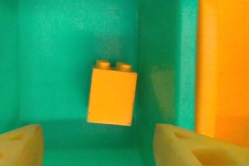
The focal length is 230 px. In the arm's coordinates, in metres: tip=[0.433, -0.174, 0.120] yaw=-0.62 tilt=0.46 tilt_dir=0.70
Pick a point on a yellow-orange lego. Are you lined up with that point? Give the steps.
Yellow-orange lego: pixel (111, 94)
Spot straight below the gripper: (86, 102)
Gap right in the picture ≈ 0.017 m
Gap up in the picture ≈ 0.005 m
Picture right, in the arm's axes = (cos(yaw), sin(yaw)) = (cos(-0.62), sin(-0.62)) = (0.814, -0.581)
Picture up, in the arm's axes = (-sin(yaw), cos(yaw)) = (0.581, 0.814)
Move = gap right * picture right + gap up * picture up = 0.017 * (0.814, -0.581) + 0.005 * (0.581, 0.814) = (0.017, -0.006) m
Target = tip + move = (0.433, -0.174) + (0.017, -0.006) = (0.450, -0.180) m
Length of the move = sqrt(0.017^2 + (-0.006)^2) = 0.018 m
Lined up (within 0.02 m)? 0.018 < 0.02, so yes
